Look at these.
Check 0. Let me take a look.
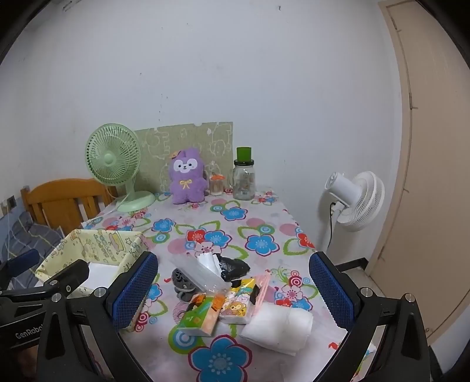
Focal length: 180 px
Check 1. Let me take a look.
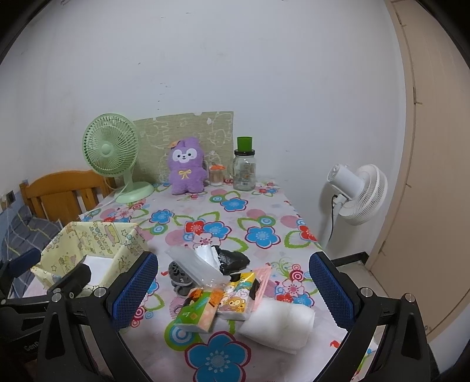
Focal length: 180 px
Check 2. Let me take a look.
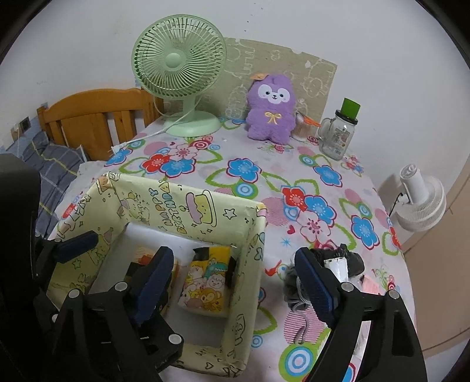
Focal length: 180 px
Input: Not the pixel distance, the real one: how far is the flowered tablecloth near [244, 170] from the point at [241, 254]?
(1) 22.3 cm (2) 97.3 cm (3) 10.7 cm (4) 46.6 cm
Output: 1
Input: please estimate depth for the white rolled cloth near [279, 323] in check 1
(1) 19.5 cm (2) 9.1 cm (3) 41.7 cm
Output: 1
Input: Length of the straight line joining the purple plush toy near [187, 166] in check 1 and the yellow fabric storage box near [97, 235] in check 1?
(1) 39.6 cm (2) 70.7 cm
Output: 1
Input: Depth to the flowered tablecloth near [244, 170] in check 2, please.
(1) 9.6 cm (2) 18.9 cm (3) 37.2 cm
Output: 3
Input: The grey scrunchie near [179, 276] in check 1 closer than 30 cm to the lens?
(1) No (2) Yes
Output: 2
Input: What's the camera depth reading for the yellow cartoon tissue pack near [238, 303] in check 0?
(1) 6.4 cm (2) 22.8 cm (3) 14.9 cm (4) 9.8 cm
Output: 2
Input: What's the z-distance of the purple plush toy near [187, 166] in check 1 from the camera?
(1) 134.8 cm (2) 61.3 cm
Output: 2
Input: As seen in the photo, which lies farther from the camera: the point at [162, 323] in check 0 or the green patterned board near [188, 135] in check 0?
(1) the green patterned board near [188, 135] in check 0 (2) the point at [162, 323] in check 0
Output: 1
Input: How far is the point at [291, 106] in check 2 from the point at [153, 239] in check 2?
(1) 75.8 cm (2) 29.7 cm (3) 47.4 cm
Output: 3
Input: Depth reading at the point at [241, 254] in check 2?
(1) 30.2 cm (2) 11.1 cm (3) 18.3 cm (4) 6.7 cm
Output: 3
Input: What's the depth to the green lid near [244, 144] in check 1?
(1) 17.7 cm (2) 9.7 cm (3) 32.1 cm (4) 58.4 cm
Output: 4
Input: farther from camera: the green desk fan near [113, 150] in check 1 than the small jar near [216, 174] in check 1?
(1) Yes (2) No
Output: 2
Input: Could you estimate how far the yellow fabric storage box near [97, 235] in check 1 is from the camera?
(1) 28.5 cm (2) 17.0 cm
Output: 1
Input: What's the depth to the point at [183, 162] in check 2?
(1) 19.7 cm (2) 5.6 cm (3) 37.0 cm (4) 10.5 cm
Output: 3
